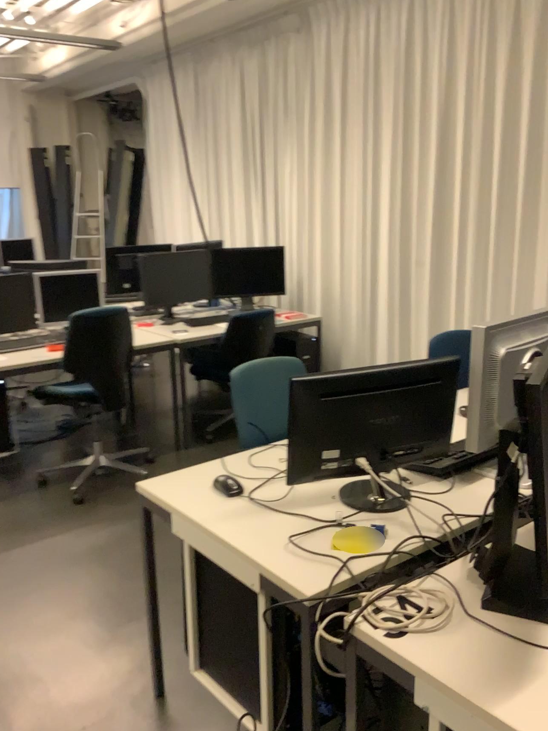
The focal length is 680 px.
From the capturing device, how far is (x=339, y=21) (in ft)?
15.0

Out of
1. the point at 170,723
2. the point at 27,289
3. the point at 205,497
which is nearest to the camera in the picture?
the point at 205,497

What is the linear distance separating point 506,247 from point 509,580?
9.17 ft

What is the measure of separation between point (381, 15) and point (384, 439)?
3455 millimetres

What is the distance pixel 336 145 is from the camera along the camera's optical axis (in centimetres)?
473

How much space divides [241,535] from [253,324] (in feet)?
9.74

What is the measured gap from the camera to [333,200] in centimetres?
485

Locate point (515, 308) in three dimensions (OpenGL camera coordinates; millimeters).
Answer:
(1362, 319, -3853)

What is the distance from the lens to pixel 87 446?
174 inches

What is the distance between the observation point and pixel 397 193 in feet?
14.6

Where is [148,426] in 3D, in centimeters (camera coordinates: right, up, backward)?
(-81, -40, -440)

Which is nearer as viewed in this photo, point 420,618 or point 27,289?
point 420,618

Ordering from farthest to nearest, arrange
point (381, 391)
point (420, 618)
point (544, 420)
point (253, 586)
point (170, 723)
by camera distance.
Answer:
point (170, 723)
point (381, 391)
point (253, 586)
point (420, 618)
point (544, 420)

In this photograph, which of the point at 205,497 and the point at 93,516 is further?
the point at 93,516

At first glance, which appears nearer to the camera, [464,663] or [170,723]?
[464,663]

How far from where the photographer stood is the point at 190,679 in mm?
2229

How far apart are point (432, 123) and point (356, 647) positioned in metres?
3.52

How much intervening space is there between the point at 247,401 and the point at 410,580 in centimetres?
124

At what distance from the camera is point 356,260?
4793 mm

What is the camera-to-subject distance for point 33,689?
7.30 feet

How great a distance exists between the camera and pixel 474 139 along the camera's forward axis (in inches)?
155

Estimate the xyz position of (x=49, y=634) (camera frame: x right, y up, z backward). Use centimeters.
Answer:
(-83, -99, -251)

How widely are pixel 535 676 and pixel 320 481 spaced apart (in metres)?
0.86
